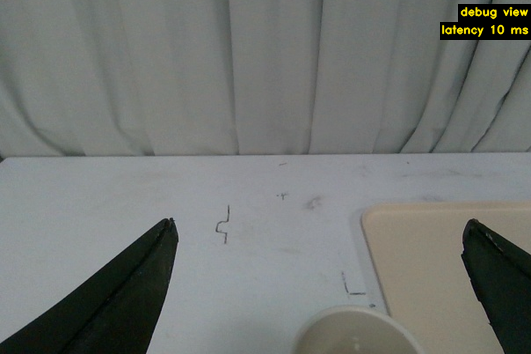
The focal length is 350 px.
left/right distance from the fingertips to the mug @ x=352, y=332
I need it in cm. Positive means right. 4.6
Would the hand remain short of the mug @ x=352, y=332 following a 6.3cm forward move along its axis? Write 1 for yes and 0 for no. 1
